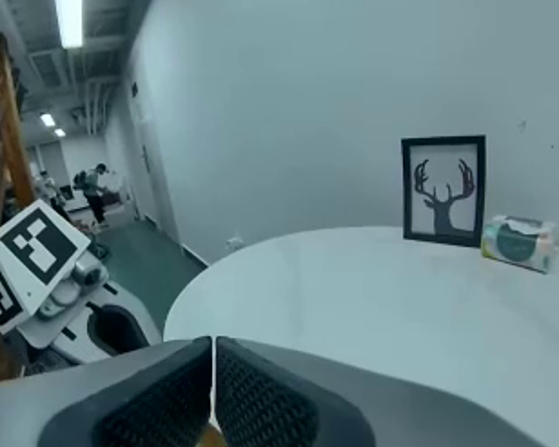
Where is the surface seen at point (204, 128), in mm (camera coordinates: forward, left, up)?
(1484, 421, 551)

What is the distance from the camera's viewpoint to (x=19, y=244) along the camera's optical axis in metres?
0.143

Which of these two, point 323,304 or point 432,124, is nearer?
point 323,304

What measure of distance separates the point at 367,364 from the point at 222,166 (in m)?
1.300

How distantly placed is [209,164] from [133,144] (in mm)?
2507

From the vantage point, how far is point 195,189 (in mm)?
1903

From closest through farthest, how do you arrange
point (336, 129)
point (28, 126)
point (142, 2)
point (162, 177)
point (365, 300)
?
point (365, 300) → point (336, 129) → point (142, 2) → point (162, 177) → point (28, 126)

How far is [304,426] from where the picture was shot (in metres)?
0.068

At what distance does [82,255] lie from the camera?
19.7 centimetres

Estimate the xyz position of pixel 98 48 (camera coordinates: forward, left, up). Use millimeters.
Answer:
(2240, 1891, 1935)

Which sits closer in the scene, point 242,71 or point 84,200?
point 242,71

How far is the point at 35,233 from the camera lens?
0.525 feet

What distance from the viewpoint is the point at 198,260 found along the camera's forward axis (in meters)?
2.340

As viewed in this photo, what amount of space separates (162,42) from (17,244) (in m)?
2.044

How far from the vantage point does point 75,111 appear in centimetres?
344.1

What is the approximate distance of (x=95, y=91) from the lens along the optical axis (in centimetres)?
327.4

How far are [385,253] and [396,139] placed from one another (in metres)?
0.300

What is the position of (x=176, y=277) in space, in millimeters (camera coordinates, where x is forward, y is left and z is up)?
(2206, 855, -466)

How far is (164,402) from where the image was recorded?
7.5 cm

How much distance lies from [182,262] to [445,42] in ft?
8.116

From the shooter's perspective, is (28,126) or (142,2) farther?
(28,126)

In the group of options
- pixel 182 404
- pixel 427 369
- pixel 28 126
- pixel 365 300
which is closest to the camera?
pixel 182 404

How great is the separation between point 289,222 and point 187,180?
45.65 inches
